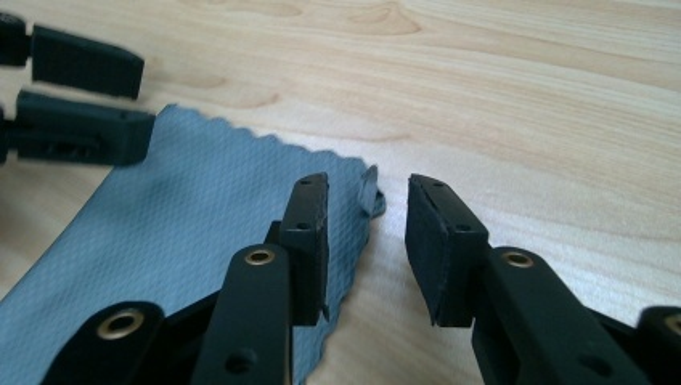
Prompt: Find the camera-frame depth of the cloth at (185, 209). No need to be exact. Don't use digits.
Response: Fifteen centimetres

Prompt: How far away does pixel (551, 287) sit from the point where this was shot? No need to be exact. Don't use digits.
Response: Six centimetres

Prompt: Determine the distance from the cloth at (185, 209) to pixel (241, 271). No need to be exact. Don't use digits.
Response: Nine centimetres

